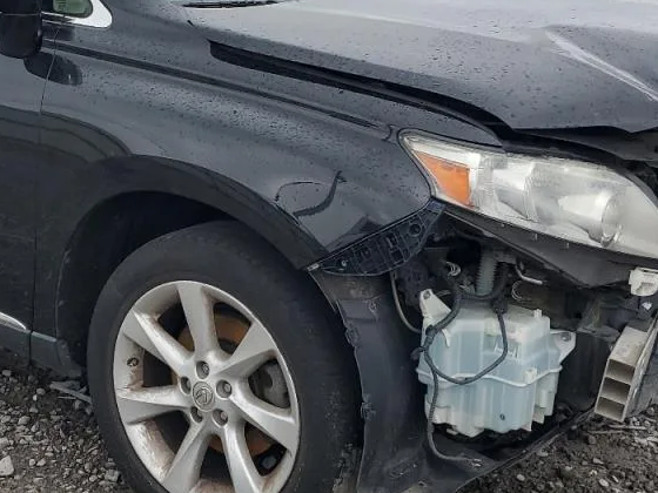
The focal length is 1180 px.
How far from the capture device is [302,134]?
104 inches

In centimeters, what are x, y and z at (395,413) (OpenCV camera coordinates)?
(14, 36, 265)

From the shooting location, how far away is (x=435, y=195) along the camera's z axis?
2523 millimetres

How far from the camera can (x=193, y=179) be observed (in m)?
2.75

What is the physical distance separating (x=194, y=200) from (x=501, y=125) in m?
0.74

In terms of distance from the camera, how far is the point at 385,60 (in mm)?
2656

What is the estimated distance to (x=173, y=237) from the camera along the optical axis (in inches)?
112

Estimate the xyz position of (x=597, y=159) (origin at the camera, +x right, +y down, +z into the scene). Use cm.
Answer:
(58, -19, 266)

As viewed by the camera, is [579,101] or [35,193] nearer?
[579,101]

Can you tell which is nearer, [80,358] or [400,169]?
[400,169]

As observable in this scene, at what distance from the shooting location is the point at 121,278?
295cm

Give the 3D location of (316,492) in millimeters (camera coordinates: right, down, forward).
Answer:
(-32, 557, 2738)

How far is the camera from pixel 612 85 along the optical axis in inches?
104

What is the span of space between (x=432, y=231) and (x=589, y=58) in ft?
1.83

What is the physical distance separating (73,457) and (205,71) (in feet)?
4.18

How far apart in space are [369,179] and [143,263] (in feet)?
2.18

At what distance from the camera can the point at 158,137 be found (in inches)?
110

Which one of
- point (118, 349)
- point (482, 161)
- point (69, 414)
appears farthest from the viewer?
point (69, 414)

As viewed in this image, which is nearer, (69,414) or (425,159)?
(425,159)

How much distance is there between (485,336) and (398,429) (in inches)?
11.2

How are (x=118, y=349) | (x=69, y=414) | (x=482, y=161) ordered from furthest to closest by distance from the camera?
(x=69, y=414) → (x=118, y=349) → (x=482, y=161)

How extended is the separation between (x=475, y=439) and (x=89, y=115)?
4.00 feet

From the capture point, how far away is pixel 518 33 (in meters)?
2.84
